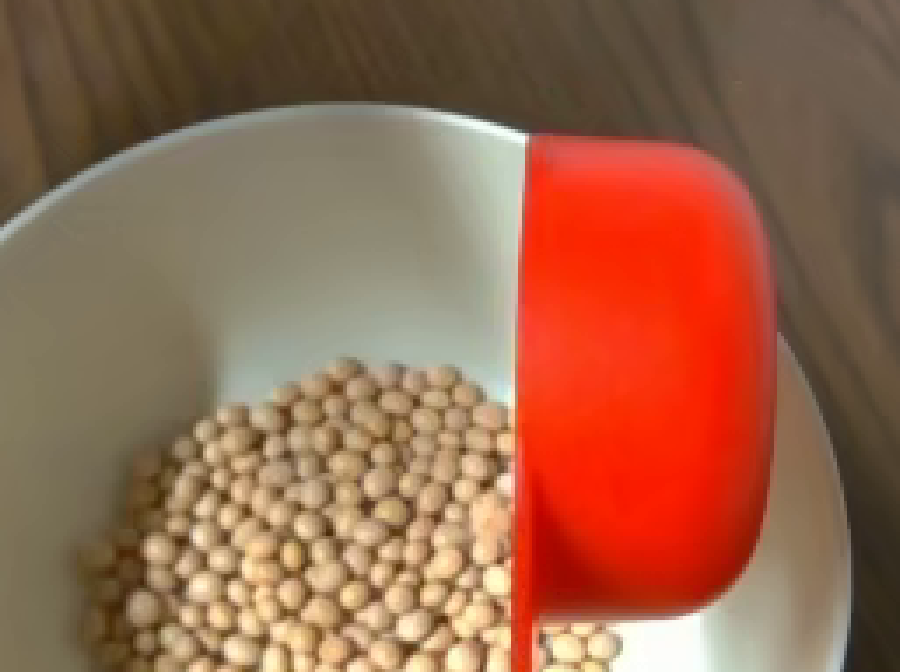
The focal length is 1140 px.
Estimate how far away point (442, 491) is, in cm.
24.8
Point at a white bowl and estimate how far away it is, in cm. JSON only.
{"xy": [288, 239], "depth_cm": 23.9}
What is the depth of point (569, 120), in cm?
35.3
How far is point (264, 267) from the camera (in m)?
0.244
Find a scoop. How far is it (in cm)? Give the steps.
Location: (646, 288)
Edges: (517, 482), (769, 486)
Size in the image = sqrt((769 - 517)^2 + (486 - 482)^2) = 252 px
True size: about 2.5 cm
Depth = focal length * true size / size in the image = 1140 * 2.5 / 252 = 11.3 cm
